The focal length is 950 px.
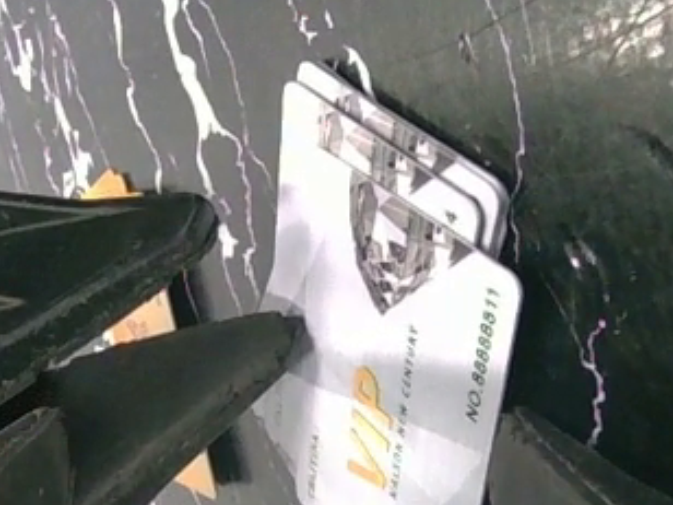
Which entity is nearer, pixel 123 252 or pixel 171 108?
pixel 123 252

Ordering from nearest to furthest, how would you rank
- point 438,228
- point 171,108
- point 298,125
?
point 438,228, point 298,125, point 171,108

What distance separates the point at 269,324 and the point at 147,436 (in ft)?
0.108

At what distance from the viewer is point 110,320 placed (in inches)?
6.44

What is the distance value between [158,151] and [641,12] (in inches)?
6.12

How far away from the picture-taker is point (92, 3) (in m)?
0.260

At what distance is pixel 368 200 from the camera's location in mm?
161

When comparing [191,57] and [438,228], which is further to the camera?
[191,57]

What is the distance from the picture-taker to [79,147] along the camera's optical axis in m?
0.298

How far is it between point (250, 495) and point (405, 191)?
0.126 meters

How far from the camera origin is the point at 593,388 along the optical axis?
0.441 ft

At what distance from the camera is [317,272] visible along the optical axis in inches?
7.16

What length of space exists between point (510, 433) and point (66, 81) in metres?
0.206

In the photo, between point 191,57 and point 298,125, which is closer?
point 298,125

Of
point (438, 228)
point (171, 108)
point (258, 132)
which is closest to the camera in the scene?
point (438, 228)

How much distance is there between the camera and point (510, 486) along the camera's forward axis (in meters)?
0.137

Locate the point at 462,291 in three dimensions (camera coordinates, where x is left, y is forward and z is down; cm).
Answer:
(-1.9, 14.7, 0.6)

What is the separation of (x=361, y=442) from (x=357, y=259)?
3.9 cm

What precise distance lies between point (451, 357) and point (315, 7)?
6.6 cm

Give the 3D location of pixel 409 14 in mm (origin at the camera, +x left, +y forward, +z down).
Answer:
(-11, 149, -37)

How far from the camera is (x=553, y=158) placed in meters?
0.131

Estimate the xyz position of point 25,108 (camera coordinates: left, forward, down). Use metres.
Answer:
(0.113, 0.341, -0.052)

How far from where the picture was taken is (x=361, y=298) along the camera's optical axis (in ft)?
0.562
